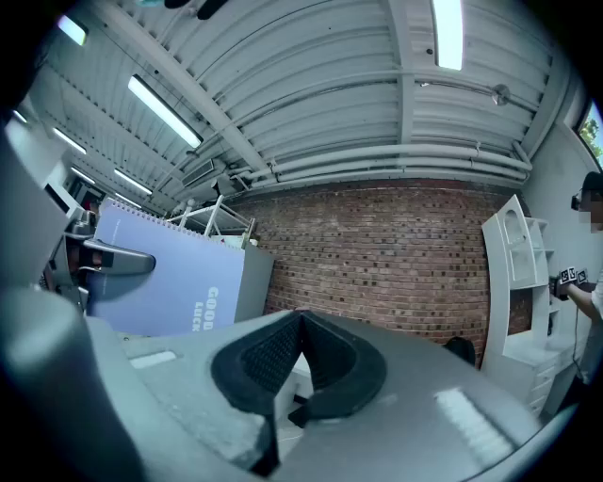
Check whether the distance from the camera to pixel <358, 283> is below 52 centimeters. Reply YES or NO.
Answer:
NO
